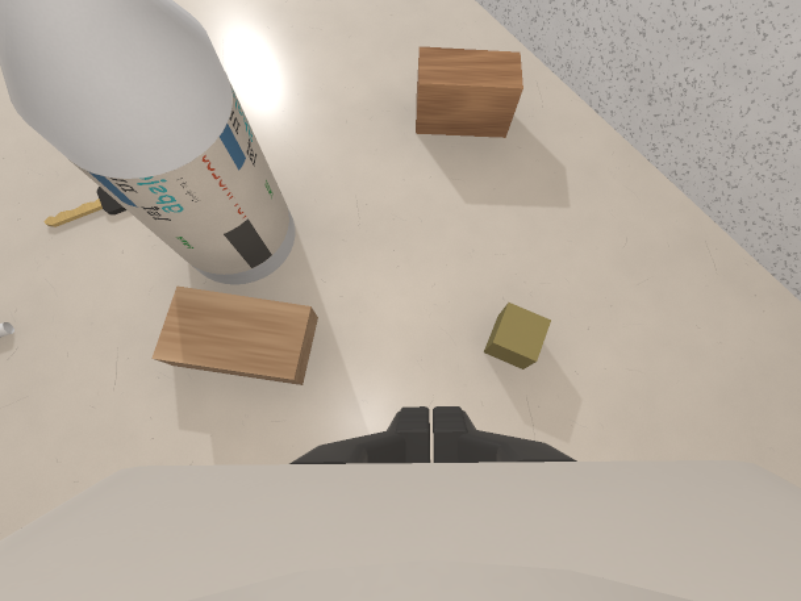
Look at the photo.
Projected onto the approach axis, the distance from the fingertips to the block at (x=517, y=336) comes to 0.08 metres.
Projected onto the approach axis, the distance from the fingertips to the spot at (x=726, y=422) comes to 0.09 metres.
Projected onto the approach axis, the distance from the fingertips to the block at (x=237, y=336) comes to 0.07 metres.
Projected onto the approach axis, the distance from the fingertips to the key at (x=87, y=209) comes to 0.11 metres.
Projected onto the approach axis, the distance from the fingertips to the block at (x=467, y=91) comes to 0.12 metres.
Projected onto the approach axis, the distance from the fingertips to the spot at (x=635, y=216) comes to 0.14 metres.
